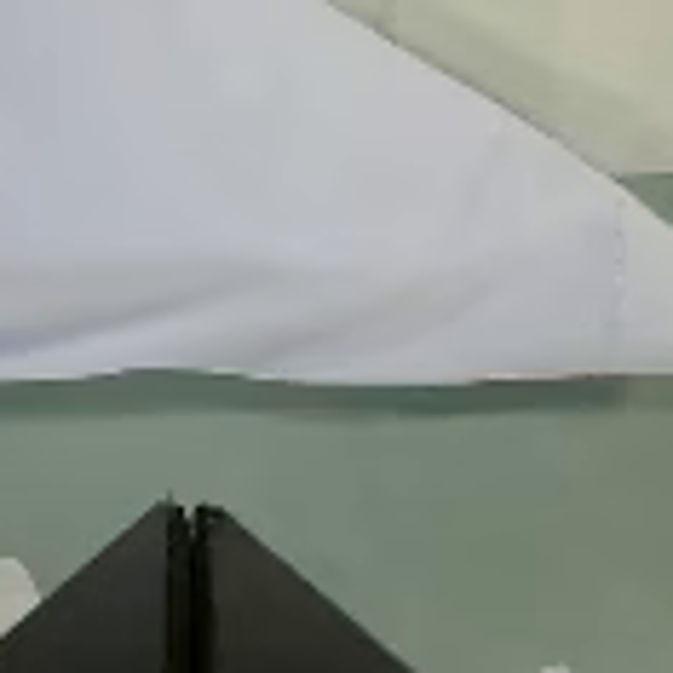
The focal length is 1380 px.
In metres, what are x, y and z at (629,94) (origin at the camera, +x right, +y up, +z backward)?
(0.060, 0.050, -0.291)

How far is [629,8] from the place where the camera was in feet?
0.941

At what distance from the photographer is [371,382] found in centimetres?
28.9

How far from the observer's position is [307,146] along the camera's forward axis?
0.274 metres

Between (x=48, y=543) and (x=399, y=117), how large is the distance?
111mm

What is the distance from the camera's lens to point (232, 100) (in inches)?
10.54

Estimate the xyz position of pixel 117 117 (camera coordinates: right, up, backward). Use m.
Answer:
(-0.042, 0.042, -0.262)

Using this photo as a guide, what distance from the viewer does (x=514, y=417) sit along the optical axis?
0.299 m

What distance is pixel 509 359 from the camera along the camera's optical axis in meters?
0.296

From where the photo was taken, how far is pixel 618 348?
0.302 metres

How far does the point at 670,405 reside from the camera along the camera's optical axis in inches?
12.16

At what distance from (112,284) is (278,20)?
2.39 inches

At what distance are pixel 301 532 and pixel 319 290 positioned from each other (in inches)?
2.03

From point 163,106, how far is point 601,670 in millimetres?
161

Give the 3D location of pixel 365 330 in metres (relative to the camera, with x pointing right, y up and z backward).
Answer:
(0.006, 0.001, -0.286)

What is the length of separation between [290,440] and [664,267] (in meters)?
0.088

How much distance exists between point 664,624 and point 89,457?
138 mm

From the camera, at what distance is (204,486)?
0.929 ft
